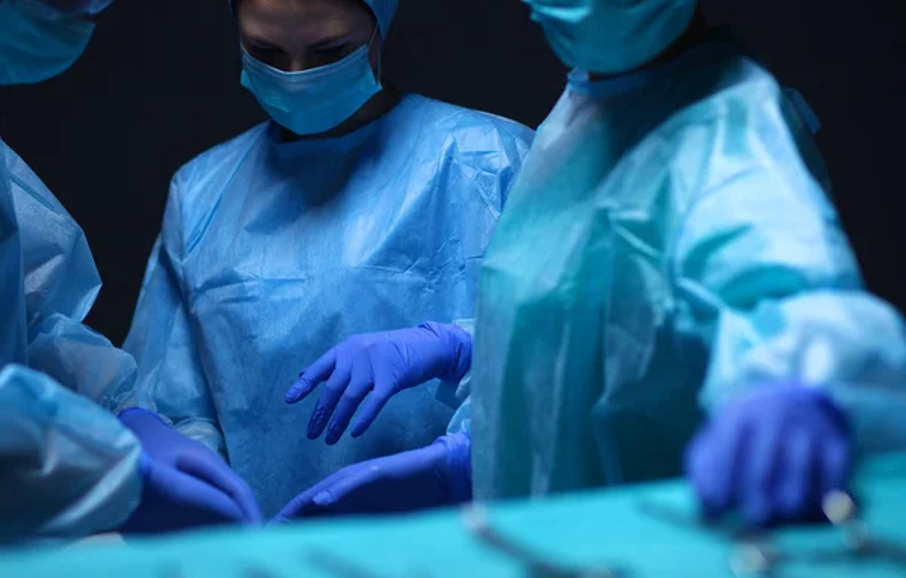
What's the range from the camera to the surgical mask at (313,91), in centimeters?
206.5 cm.
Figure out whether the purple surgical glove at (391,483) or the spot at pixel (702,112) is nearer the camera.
The spot at pixel (702,112).
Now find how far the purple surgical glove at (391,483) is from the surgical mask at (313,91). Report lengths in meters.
0.436 m.
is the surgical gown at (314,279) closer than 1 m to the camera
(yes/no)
No.
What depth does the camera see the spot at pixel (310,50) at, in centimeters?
206.3 cm.
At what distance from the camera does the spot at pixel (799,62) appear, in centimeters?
239.3 cm.
